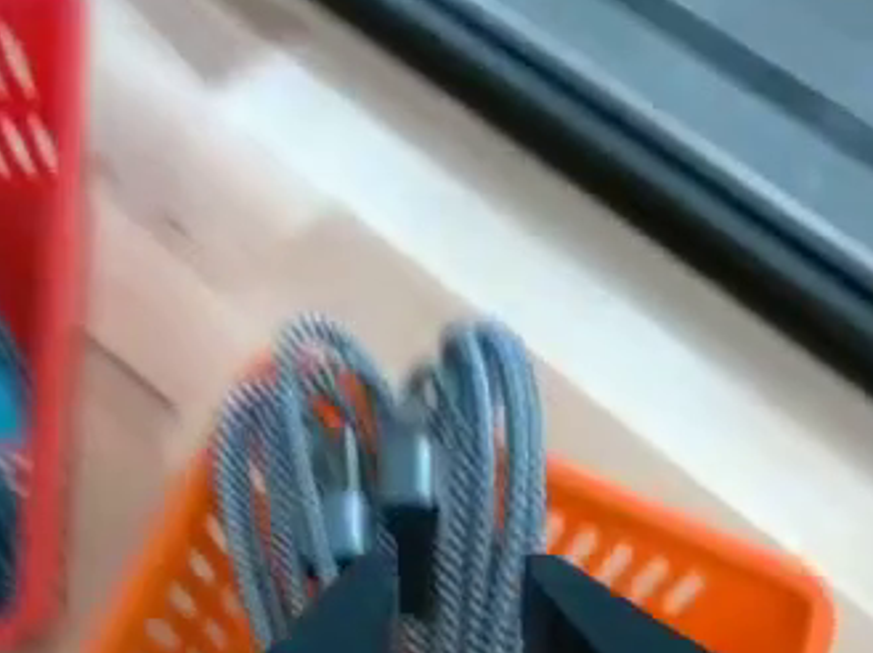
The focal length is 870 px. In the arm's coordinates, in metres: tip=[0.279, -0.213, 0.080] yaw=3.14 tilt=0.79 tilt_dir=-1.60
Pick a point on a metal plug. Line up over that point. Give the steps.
Metal plug: pixel (404, 473)
Where the gripper would land: (467, 622)
Offset right in the picture: about -0.008 m
Offset up in the picture: about 0.021 m
Picture right, in the arm's axes = (cos(yaw), sin(yaw)) = (cos(3.14), sin(3.14)) = (-1.000, 0.002)
Picture up, in the arm's axes = (-sin(yaw), cos(yaw)) = (-0.002, -1.000)
Move = offset right * picture right + offset up * picture up = -0.008 * (-1.000, 0.002) + 0.021 * (-0.002, -1.000) = (0.008, -0.021) m
Goal = tip + move = (0.279, -0.213) + (0.008, -0.021) = (0.287, -0.234) m
Distance to move = sqrt(0.008^2 + (-0.021)^2) = 0.022 m
Lined up to begin with (within 0.02 m)? 0.022 >= 0.02, so no
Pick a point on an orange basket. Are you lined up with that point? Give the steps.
Orange basket: pixel (715, 606)
Where the gripper would land: (467, 622)
Offset right in the picture: about 0.049 m
Offset up in the picture: about 0.011 m
Picture right, in the arm's axes = (cos(yaw), sin(yaw)) = (cos(3.14), sin(3.14)) = (-1.000, 0.002)
Picture up, in the arm's axes = (-sin(yaw), cos(yaw)) = (-0.002, -1.000)
Move = offset right * picture right + offset up * picture up = 0.049 * (-1.000, 0.002) + 0.011 * (-0.002, -1.000) = (-0.049, -0.011) m
Goal = tip + move = (0.279, -0.213) + (-0.049, -0.011) = (0.230, -0.224) m
Distance to move = sqrt((-0.049)^2 + (-0.011)^2) = 0.050 m
Lined up (within 0.02 m)? 0.050 >= 0.02, so no
